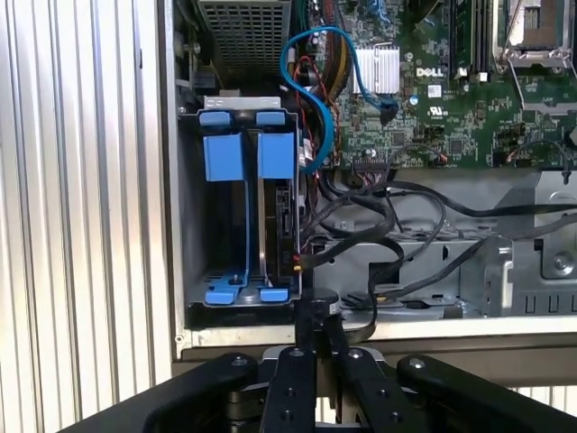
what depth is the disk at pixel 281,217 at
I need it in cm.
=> 22.1 centimeters or so.
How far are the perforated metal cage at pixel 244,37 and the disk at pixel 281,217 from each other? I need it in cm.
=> Close to 12.8 centimeters.
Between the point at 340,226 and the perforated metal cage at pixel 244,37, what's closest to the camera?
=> Pretty sure it's the perforated metal cage at pixel 244,37.
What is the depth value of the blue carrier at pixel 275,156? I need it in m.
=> 0.211 meters.
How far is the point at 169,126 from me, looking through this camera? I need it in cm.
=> It's roughly 19.8 centimeters from the lens.
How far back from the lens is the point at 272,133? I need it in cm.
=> Approximately 21.1 centimeters.
